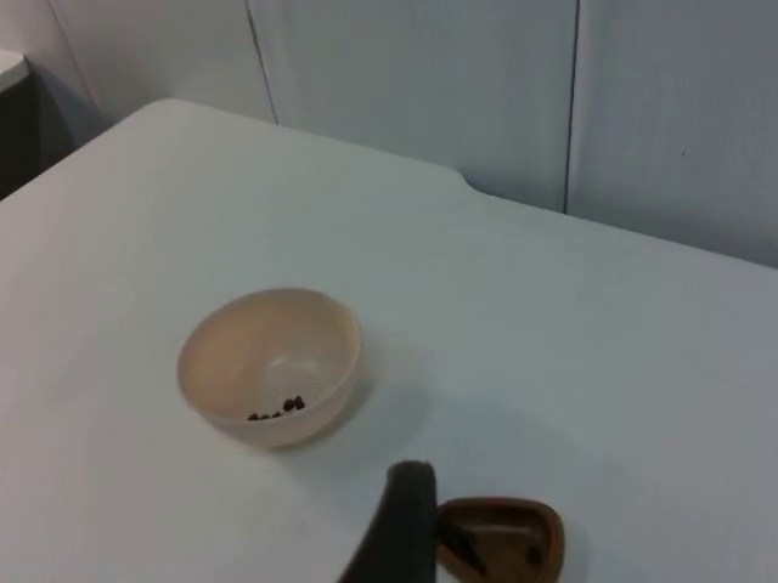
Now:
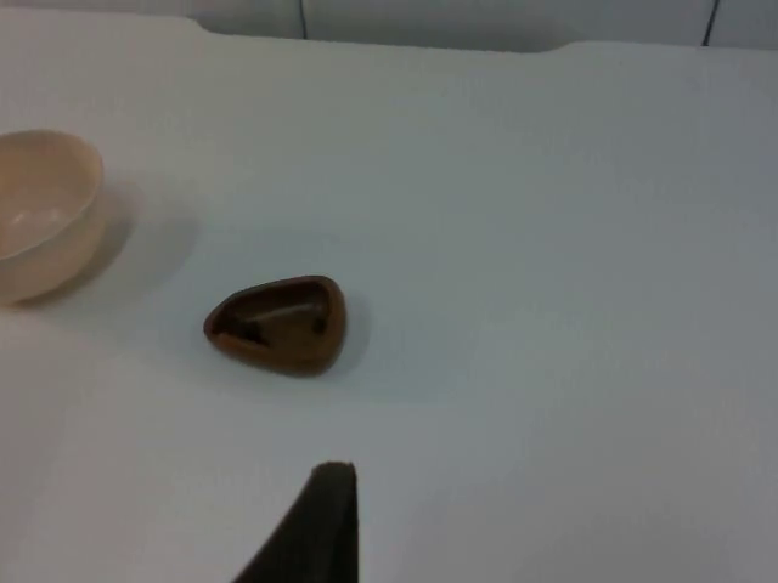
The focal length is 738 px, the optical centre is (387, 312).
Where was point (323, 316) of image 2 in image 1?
[541, 548]
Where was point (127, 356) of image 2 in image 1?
[347, 532]
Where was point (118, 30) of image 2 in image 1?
[391, 174]
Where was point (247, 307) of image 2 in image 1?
[467, 517]
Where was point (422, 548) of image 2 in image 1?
out of view
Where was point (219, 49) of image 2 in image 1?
[479, 209]
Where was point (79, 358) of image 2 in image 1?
[306, 522]
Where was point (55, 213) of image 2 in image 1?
[309, 362]
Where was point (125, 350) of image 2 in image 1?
[347, 525]
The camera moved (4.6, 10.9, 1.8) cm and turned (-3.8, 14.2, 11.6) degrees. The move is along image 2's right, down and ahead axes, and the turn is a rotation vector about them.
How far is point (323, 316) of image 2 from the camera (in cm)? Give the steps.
Match in image 1: (541, 548)
Lens distortion: small
Corrected for the turn = (541, 548) rotated by (3.8, -14.2, -11.6) degrees = (393, 474)
Disparity in y = 474 - 316 = 158 px
Pixels from centre = 474 - 312 = 162 px
Depth = (focal length * move down - pixels from centre * move ahead) / disparity = (738 * 10.9 - 162 * 1.8) / 158 = (8044.2 - 291.6) / 158 = 7752.6 / 158 = 49.1 cm
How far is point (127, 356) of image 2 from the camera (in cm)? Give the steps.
Match in image 1: (347, 532)
Lens distortion: small
Corrected for the turn = (347, 532) rotated by (3.8, -14.2, -11.6) degrees = (203, 509)
Disparity in y = 509 - 356 = 153 px
Pixels from centre = 509 - 312 = 197 px
Depth = (focal length * move down - pixels from centre * move ahead) / disparity = (738 * 10.9 - 197 * 1.8) / 153 = (8044.2 - 354.6) / 153 = 7689.6 / 153 = 50.3 cm
